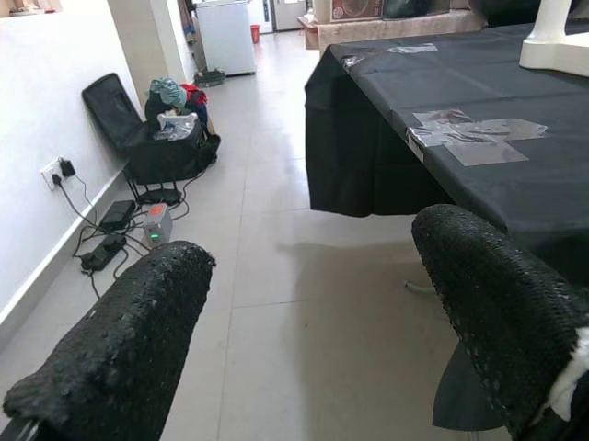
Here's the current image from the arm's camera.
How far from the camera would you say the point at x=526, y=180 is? It's about 0.290 metres away.
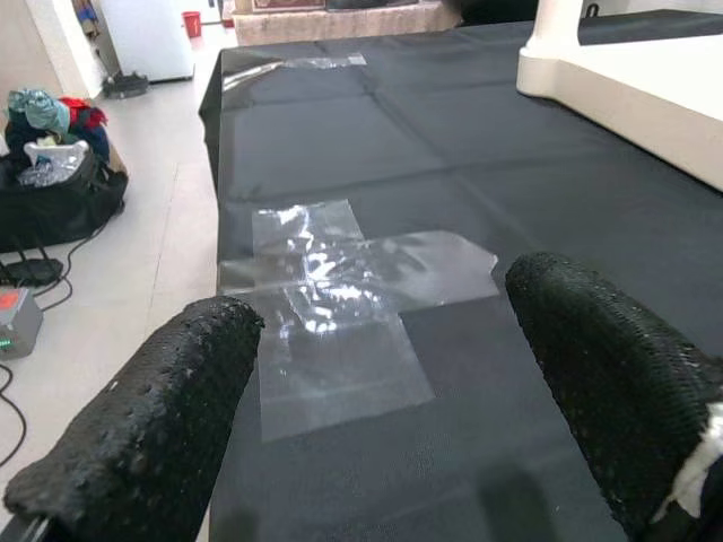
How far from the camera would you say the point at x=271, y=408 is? It's about 0.159 metres away.
